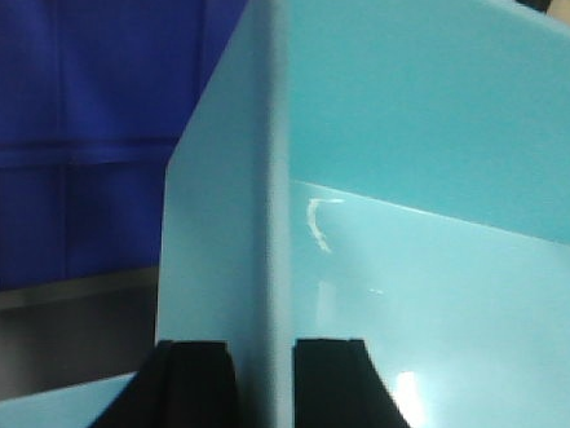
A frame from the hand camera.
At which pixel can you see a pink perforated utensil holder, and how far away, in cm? no pink perforated utensil holder visible
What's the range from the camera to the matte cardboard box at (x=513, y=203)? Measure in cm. not visible
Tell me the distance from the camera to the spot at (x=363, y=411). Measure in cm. about 9.2 cm
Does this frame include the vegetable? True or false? false
